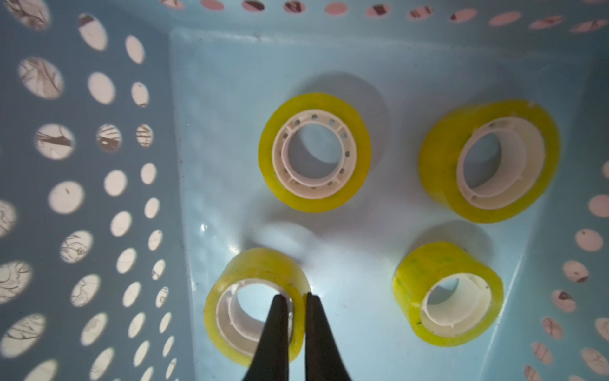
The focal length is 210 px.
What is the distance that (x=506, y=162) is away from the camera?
10.1 cm

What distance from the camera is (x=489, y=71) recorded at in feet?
0.327

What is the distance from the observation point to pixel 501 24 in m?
0.081

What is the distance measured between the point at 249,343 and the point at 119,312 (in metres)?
0.054

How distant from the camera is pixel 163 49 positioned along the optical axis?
9.4 centimetres

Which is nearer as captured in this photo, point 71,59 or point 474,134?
point 71,59

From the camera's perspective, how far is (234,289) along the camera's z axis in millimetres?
91

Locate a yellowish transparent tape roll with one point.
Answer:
(260, 263)

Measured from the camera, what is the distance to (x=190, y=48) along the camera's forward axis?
3.97 inches

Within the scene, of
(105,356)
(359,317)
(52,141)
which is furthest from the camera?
(359,317)

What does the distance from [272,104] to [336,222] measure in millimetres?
67

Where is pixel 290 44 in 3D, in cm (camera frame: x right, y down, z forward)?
(-0.4, -6.2, 9.9)

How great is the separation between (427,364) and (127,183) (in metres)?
0.198

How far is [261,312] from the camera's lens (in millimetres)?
136

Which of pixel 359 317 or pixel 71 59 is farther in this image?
pixel 359 317

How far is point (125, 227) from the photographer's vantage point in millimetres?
84

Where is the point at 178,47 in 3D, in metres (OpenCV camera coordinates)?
(-0.057, -0.062, 0.101)

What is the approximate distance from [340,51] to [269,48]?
0.033m
